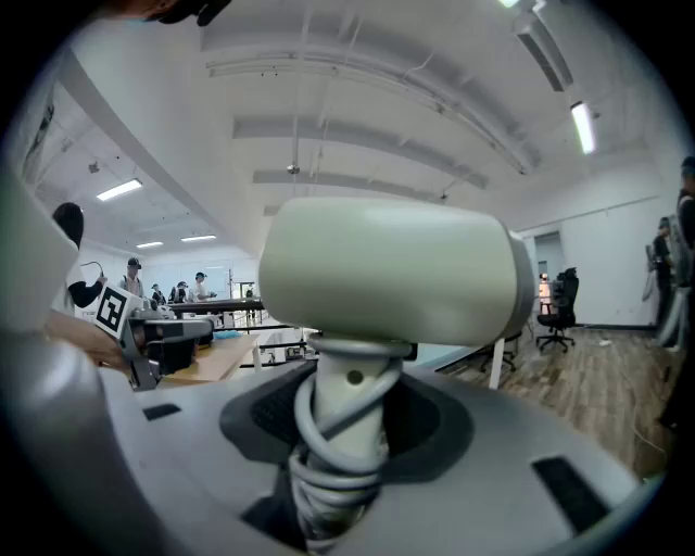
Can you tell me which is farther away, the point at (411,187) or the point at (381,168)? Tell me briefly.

The point at (411,187), it's more distant.

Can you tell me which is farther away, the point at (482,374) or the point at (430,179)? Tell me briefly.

The point at (430,179), it's more distant.

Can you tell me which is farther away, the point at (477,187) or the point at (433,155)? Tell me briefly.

The point at (477,187), it's more distant.

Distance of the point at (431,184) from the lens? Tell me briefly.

382 cm, roughly.

